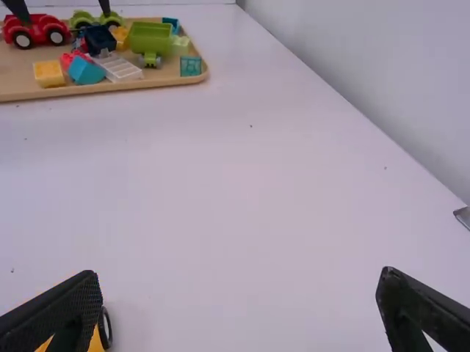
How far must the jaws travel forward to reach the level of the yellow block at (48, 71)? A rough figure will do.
roughly 13 inches
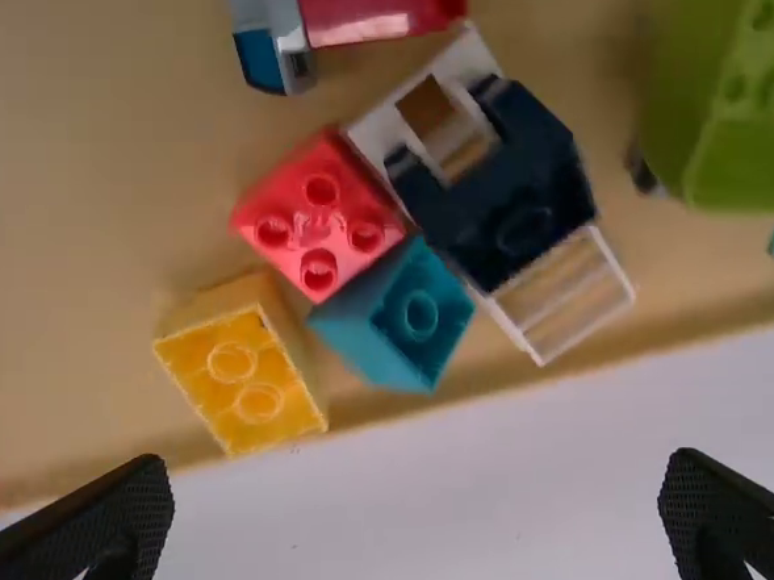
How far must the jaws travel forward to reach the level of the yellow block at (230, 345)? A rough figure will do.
roughly 2 inches
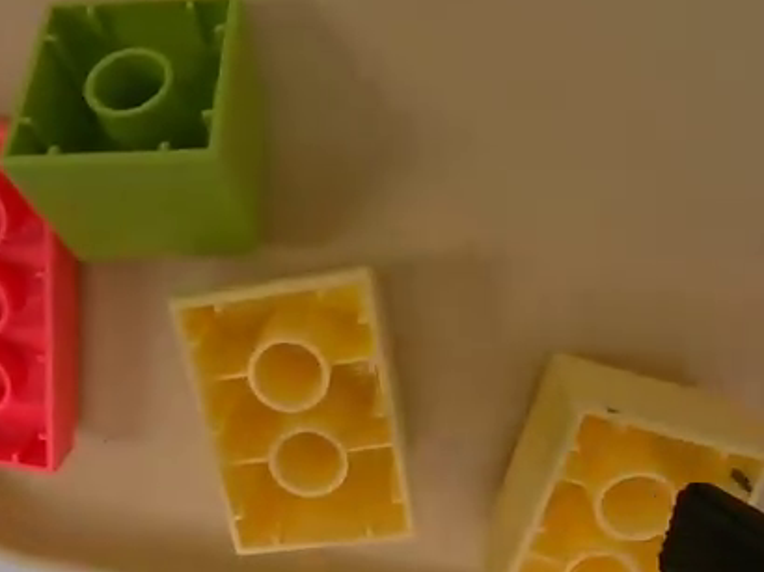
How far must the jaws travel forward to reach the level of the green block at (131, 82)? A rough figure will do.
roughly 2 inches
